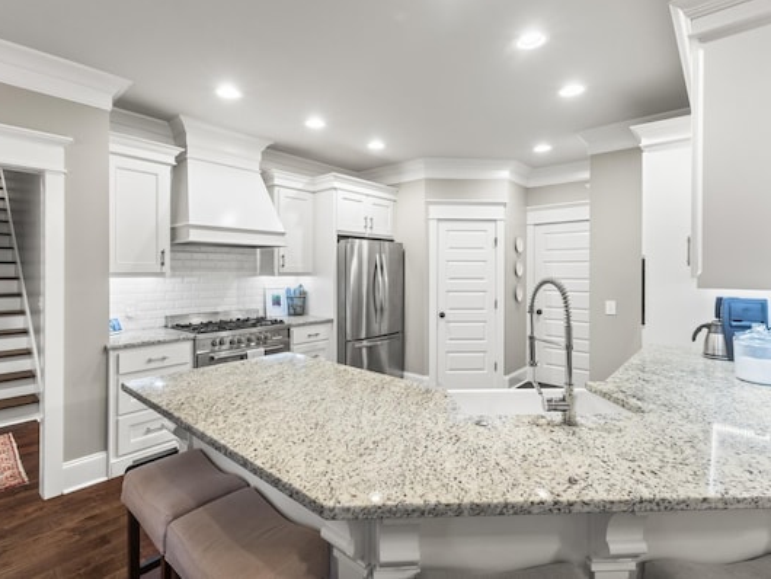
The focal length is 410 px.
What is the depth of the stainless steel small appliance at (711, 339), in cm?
225.4
